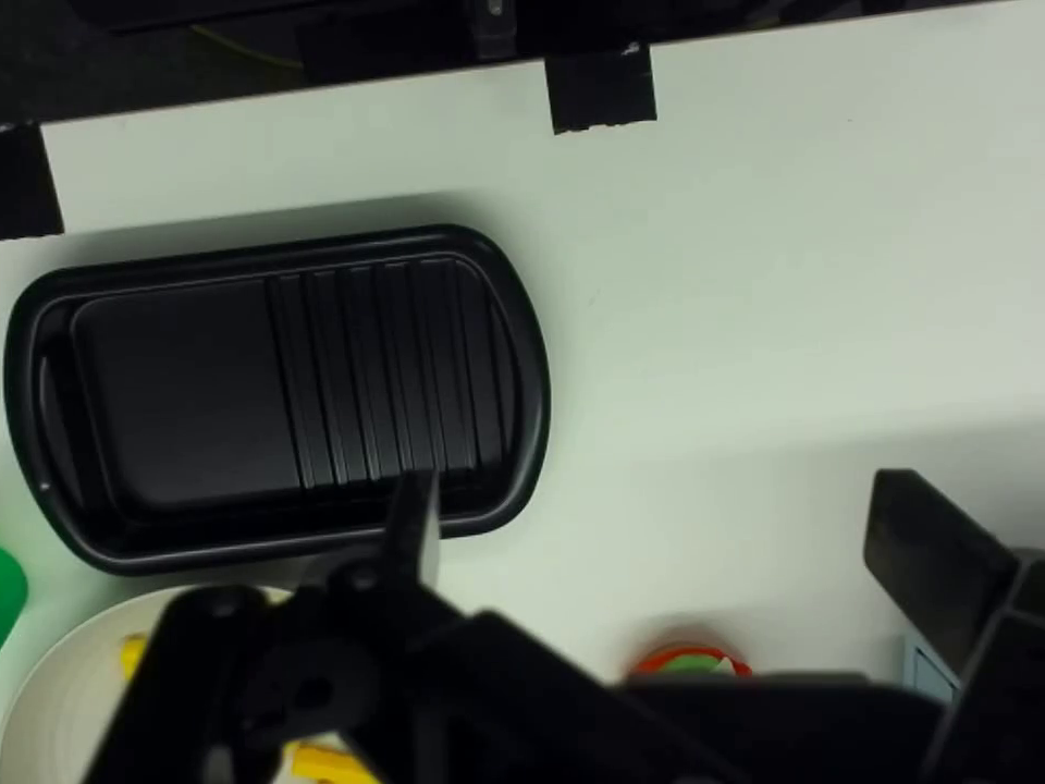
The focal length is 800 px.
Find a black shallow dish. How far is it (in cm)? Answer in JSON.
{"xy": [246, 379], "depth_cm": 40.6}
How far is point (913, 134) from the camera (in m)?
0.39
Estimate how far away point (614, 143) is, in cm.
38.6
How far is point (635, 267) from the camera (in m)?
0.40
